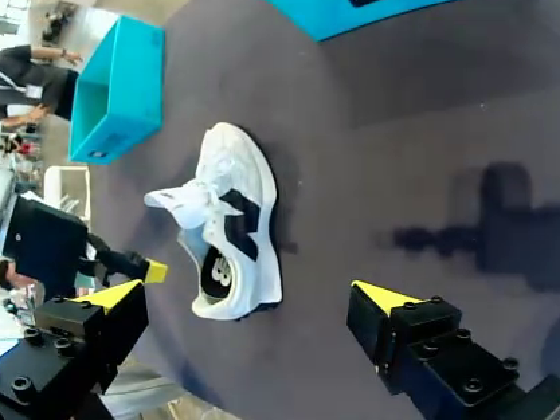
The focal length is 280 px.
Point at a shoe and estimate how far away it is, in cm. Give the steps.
Pixel: (222, 210)
Opposite edges: (180, 243), (276, 201)
Size in the image = √((276 − 180)² + (243 − 201)²) = 105 px
True size ≈ 14.7 cm
Distance = focal length × true size ÷ size in the image = 280 × 14.7 ÷ 105 = 39.2 cm
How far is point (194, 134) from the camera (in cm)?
54.5
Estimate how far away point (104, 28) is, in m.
3.788
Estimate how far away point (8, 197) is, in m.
0.177
